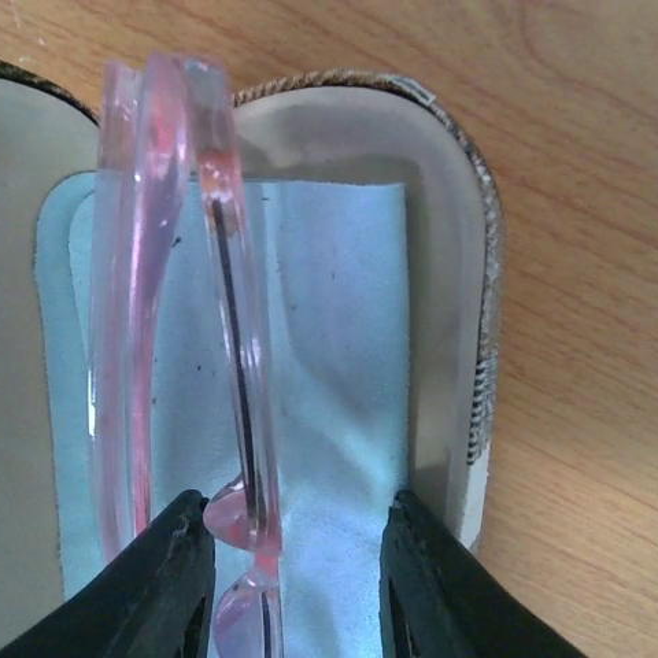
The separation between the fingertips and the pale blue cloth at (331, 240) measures 4.8 centimetres.
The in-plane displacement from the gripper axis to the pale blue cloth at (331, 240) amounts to 0.6 centimetres right and 4.3 centimetres up.
